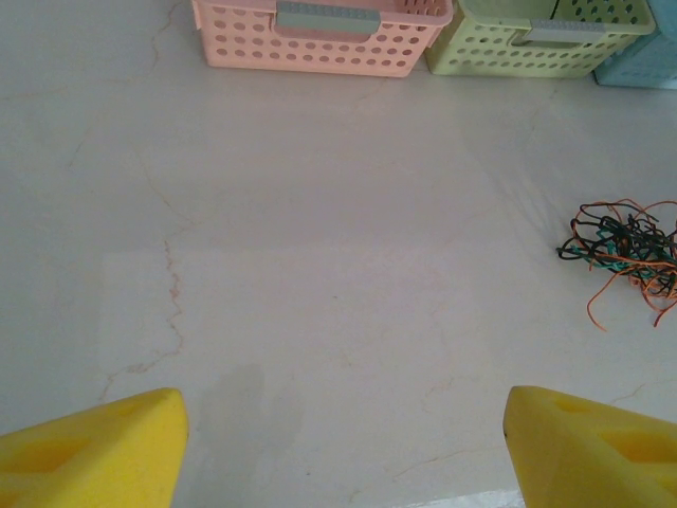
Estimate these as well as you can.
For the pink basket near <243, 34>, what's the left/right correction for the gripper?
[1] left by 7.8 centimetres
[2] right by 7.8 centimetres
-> [1] left by 7.8 centimetres
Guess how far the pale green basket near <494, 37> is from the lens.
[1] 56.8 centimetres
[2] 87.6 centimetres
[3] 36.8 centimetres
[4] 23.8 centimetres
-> [3] 36.8 centimetres
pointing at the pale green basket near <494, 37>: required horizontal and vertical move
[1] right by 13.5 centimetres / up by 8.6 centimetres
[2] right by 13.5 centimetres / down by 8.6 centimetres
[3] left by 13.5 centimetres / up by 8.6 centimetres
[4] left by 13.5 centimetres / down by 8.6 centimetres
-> [1] right by 13.5 centimetres / up by 8.6 centimetres
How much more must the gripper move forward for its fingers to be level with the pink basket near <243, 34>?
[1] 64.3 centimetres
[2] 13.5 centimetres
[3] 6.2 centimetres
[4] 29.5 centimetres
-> [4] 29.5 centimetres
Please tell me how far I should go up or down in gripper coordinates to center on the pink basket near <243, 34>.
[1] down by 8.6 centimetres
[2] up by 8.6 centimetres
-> [2] up by 8.6 centimetres
